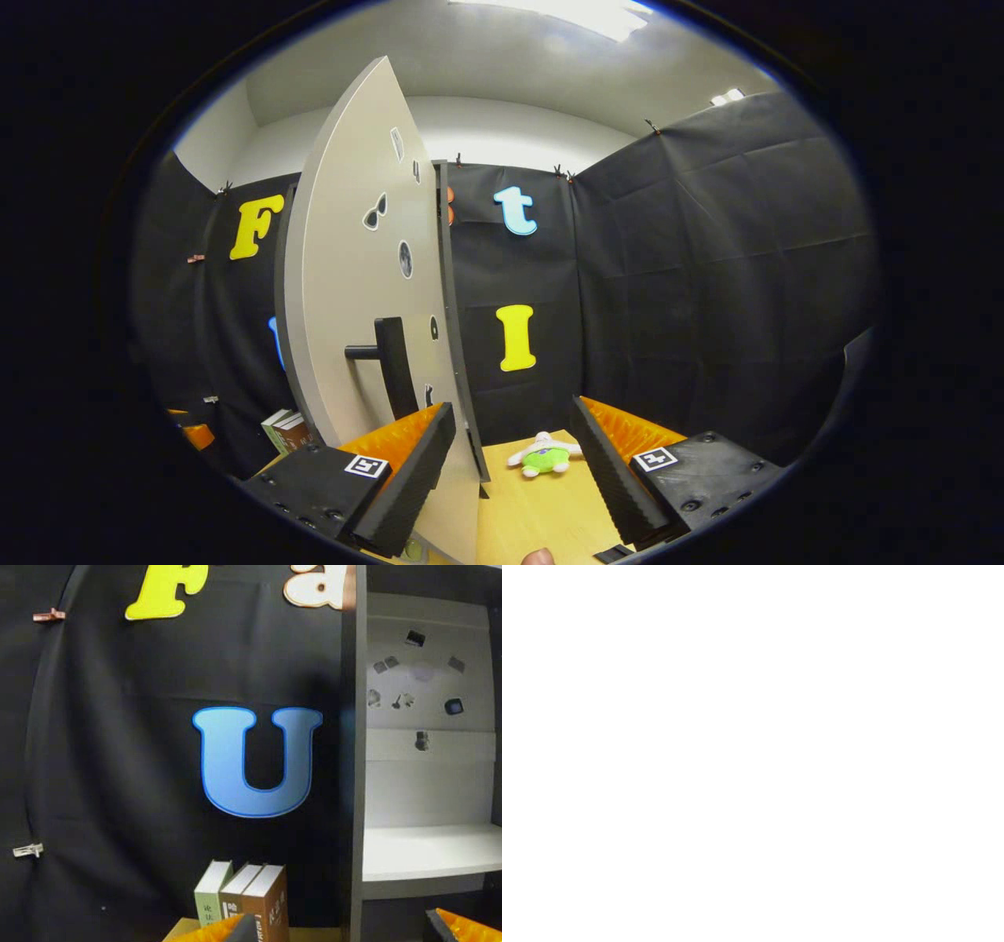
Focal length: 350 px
Which is at less depth: the tall grey cabinet @ (447, 753) or the surface at (57, 713)? Return JSON.
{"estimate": "tall grey cabinet @ (447, 753)"}
Where along the depth axis is the surface at (95, 671), counting from the camera in meters? Return JSON.
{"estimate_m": 0.814}
What's the distance to the surface at (62, 871) from the camera position in meters? Return JSON.
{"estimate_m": 0.775}
Let me know the depth of the surface at (115, 802). I need it in meters. Return JSON.
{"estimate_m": 0.818}
Estimate how far from the lens the surface at (187, 668) is. I need it in meters. Return JSON.
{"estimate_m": 0.844}
